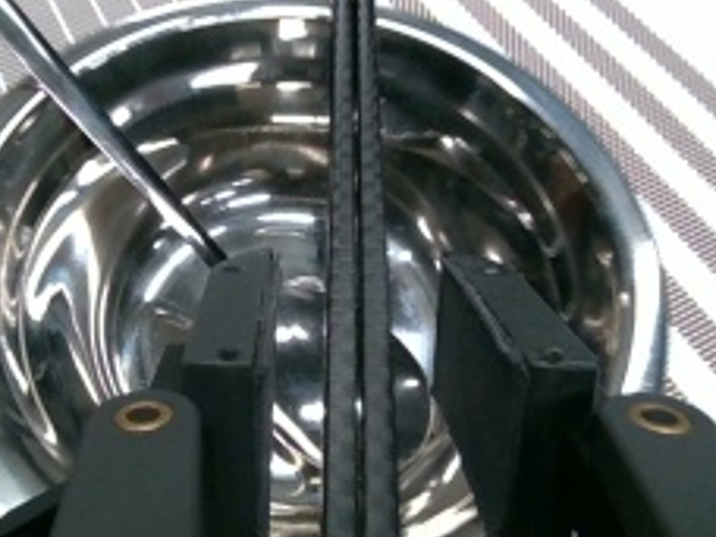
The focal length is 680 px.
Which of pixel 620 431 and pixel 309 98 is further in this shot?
pixel 309 98

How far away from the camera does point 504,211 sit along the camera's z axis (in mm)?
162

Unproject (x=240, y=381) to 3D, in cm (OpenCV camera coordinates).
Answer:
(-1.3, 1.2, 7.3)

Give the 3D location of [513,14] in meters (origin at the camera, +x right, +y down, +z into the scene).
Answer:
(0.055, -0.091, 0.248)

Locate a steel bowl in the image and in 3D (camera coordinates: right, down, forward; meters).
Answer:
[513,130], at (0.034, -0.031, 0.156)

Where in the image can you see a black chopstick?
[353,130]

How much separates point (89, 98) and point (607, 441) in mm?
120

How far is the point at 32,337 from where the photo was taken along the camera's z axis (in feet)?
0.43

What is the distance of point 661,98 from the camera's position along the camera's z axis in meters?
0.23

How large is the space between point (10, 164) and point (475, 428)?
0.341 ft

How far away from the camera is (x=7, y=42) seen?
13.5 cm

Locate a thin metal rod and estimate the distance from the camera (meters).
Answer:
(58, 67), 0.137 meters

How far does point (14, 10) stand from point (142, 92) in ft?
0.10

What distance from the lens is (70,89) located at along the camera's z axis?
0.14 meters

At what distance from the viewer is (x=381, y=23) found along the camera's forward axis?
0.16 m

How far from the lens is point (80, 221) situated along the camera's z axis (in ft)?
0.49

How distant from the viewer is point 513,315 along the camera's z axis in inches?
3.39

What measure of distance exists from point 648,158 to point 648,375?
12.5cm

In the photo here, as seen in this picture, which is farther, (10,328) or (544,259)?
(544,259)

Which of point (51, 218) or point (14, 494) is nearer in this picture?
point (14, 494)
